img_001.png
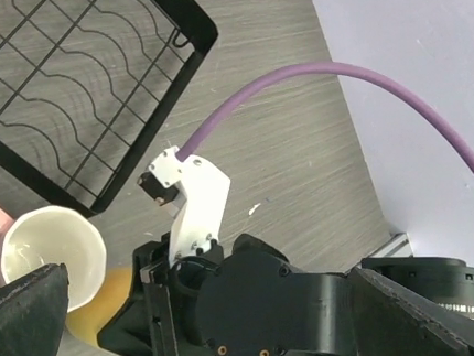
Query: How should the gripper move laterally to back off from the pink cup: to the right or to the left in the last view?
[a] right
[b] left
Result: [a] right
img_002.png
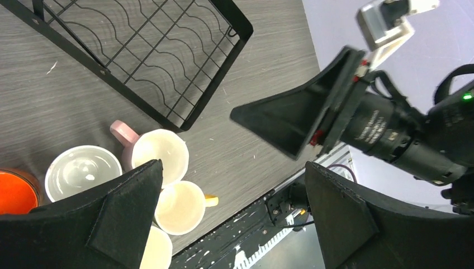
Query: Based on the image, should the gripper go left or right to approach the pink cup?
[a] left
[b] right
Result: [a] left
